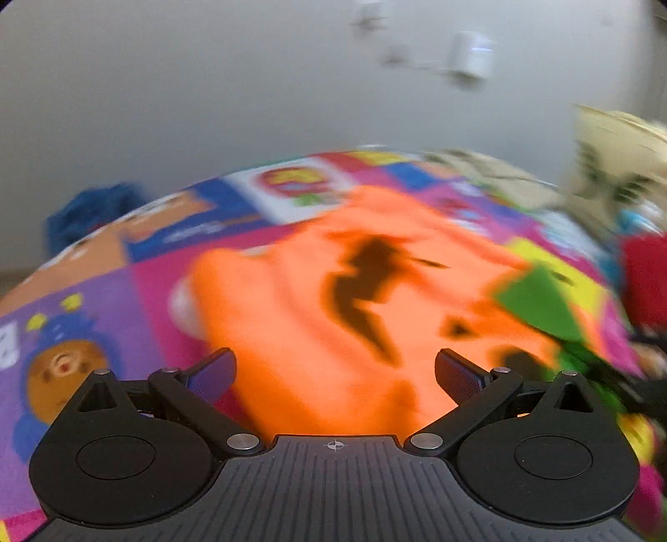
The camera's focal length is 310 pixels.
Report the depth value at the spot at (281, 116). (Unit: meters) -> 0.740
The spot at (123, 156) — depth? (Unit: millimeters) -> 642
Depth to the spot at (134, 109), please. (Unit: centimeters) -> 57.7
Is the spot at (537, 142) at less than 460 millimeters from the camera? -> no
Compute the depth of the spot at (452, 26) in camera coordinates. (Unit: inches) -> 26.3
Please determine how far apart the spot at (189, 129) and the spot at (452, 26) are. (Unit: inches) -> 32.3
